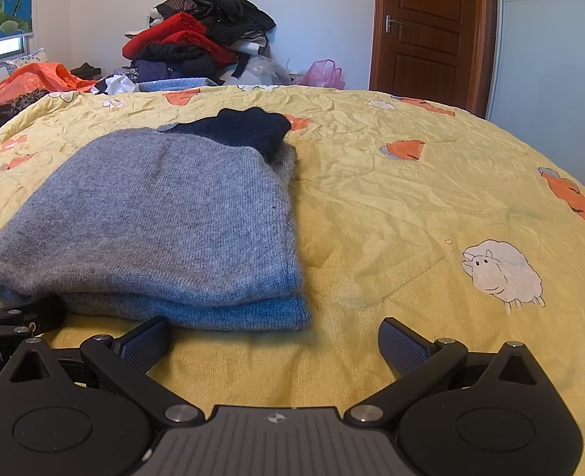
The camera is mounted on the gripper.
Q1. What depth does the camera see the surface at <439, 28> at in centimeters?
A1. 184.6

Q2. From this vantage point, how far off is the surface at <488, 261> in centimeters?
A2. 19.2

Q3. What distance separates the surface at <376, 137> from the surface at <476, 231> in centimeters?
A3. 22.9

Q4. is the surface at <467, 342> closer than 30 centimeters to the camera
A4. Yes

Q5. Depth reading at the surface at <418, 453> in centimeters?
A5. 4.2

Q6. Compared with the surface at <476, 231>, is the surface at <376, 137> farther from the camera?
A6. Yes

